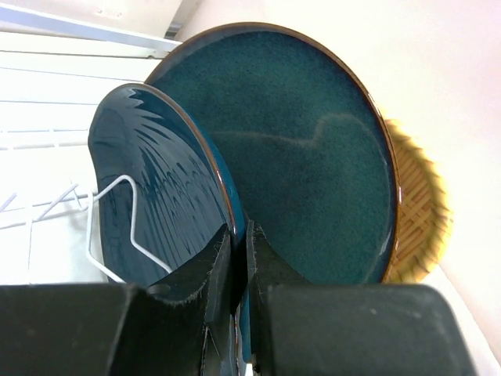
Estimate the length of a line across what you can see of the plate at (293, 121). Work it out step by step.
True span ≈ 17.0 cm
Edges: (212, 29), (389, 261)
Span in the image = √((389 - 212)² + (261 - 29)²) = 292 px
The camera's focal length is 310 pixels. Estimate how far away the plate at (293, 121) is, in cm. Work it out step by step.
Distance from the camera = focal length × true span / span in the image = 310 × 17.0 / 292 = 18.0 cm
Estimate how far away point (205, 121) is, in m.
0.221
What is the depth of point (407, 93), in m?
0.307
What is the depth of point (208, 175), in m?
0.150
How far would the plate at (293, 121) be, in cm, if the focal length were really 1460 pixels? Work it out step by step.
Distance from the camera = focal length × true span / span in the image = 1460 × 17.0 / 292 = 85.0 cm
